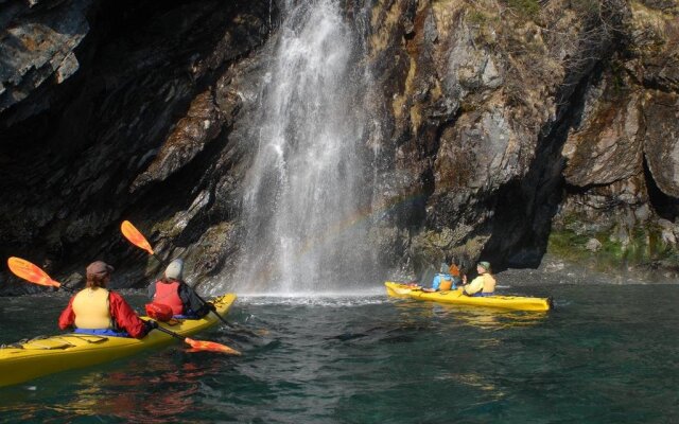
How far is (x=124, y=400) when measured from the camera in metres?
6.88

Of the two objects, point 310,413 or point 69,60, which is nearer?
point 310,413

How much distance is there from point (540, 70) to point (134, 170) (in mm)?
13900

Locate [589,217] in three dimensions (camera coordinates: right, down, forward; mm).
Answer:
(9826, 229, 24000)

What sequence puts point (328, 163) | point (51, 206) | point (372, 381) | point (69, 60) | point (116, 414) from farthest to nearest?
point (328, 163) > point (51, 206) > point (69, 60) > point (372, 381) > point (116, 414)

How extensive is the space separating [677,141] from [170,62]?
17.8 m

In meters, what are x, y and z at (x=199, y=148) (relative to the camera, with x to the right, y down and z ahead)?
(-4.08, -1.85, 17.84)

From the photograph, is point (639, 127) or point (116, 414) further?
point (639, 127)

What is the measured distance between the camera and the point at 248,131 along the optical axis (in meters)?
19.3

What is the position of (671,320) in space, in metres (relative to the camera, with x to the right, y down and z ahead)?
(6.90, 2.26, 12.70)

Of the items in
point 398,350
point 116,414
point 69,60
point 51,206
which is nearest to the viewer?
point 116,414

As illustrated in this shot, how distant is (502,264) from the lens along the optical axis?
23906 mm

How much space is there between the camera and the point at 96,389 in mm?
7336

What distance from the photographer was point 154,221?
1812cm

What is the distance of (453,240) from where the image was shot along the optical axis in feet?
69.7

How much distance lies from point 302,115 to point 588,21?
10.8 m

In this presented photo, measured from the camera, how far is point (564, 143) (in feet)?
77.1

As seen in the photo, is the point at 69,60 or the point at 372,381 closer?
the point at 372,381

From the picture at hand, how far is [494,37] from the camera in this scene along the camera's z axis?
2091 centimetres

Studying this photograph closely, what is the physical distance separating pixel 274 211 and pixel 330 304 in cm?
553

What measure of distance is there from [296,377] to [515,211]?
1660cm

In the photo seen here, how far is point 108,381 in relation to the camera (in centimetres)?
773

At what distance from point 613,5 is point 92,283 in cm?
2116
